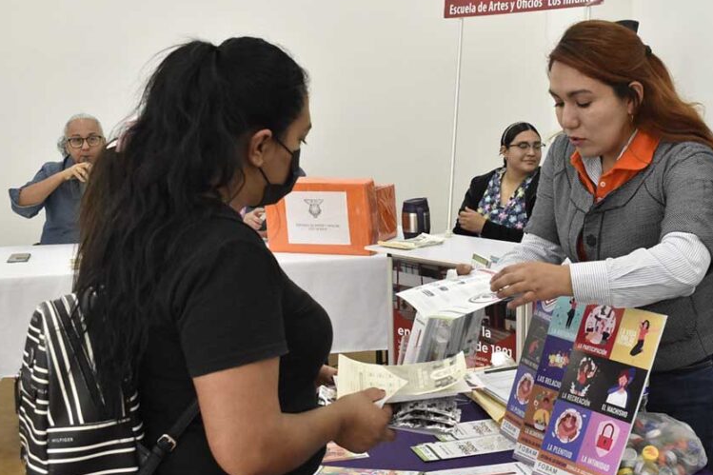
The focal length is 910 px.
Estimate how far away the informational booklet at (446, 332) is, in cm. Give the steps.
Edge pixels: (402, 340), (480, 335)
Actual size ≈ 14.4 cm
Size in the image = √((480 − 402)² + (340 − 335)²) = 78 px
Depth = focal length × actual size / size in the image = 910 × 14.4 / 78 = 168.0 cm
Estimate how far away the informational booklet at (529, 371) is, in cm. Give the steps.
Edge pixels: (545, 302), (508, 438)
Actual size ≈ 27.1 cm
Size in the image = √((545 − 508)² + (438 − 302)²) = 141 px
Depth = focal length × actual size / size in the image = 910 × 27.1 / 141 = 174.9 cm
